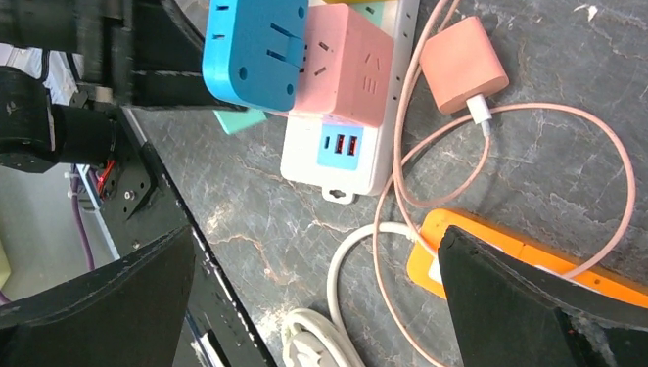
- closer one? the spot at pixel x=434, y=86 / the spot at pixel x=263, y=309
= spot at pixel x=434, y=86
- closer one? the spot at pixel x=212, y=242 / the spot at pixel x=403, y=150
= spot at pixel x=403, y=150
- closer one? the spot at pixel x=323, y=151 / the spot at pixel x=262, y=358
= spot at pixel x=323, y=151
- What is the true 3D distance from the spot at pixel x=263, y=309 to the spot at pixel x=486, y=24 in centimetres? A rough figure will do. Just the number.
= 28
